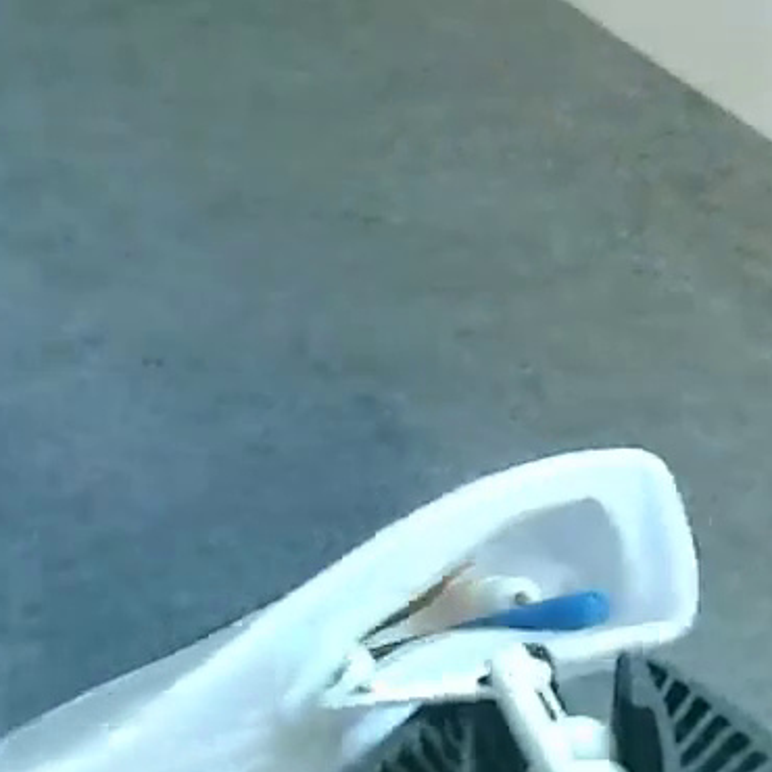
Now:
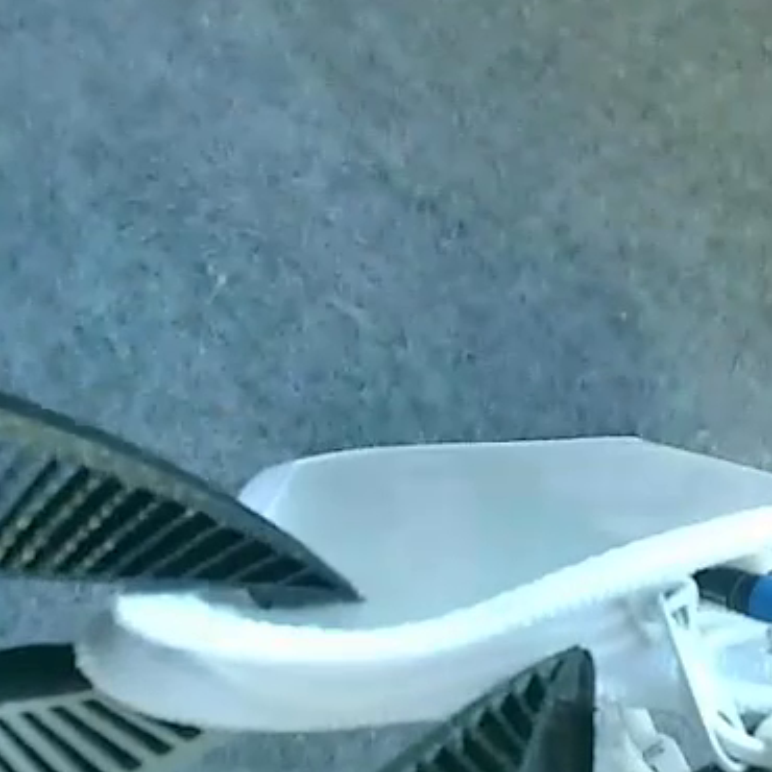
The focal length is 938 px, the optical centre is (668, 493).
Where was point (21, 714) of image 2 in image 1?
out of view
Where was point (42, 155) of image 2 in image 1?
out of view
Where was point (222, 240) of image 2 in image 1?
out of view
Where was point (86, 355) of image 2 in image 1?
out of view
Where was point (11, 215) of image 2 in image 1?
out of view
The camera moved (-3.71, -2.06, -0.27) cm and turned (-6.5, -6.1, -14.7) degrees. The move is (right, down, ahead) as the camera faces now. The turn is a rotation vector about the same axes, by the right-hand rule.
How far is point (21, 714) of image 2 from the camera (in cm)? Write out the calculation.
Same point in image 1: out of view, so can't triangulate
Depth ≈ 13.0 cm
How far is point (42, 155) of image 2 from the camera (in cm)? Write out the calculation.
Same point in image 1: out of view, so can't triangulate
Depth ≈ 32.2 cm
